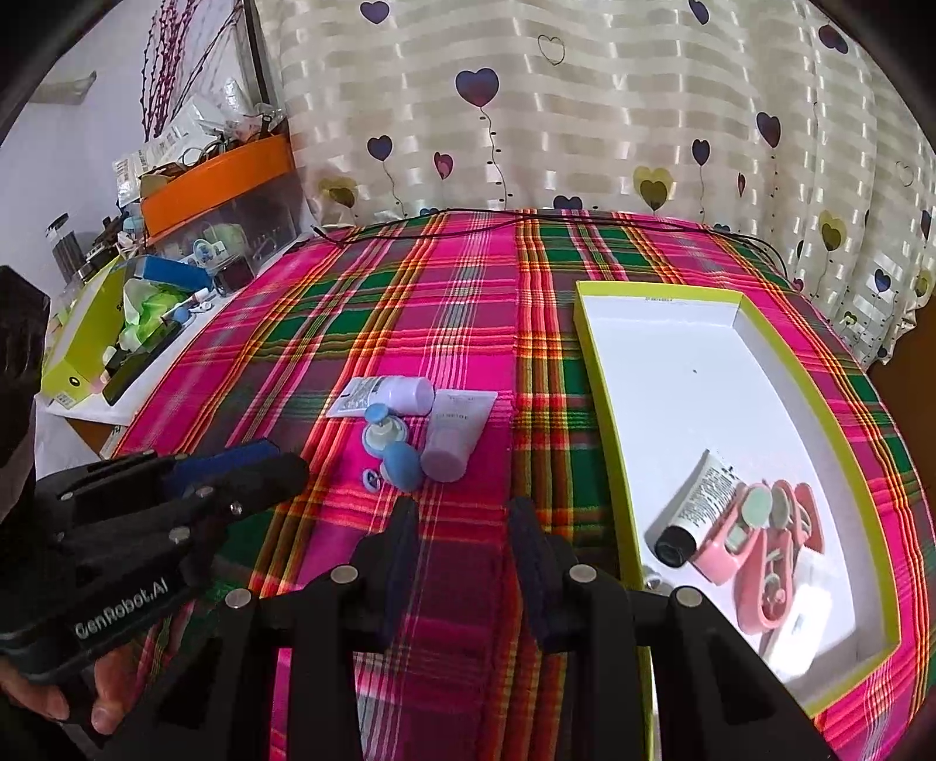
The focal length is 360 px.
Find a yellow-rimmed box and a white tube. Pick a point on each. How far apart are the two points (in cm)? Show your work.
Yellow-rimmed box: pixel (690, 371), depth ~ 20.7 cm
White tube: pixel (460, 413), depth ~ 19.2 cm
Offset in the image plane ~ 15.8 cm
Depth offset = 20.7 - 19.2 = 1.5 cm
Straight-line distance = sqrt(offset in the image plane**2 + depth offset**2) = sqrt(15.8**2 + 1.5**2) = 15.9 cm
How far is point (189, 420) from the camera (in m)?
0.252
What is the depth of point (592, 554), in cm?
14.5
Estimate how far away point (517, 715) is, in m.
0.102
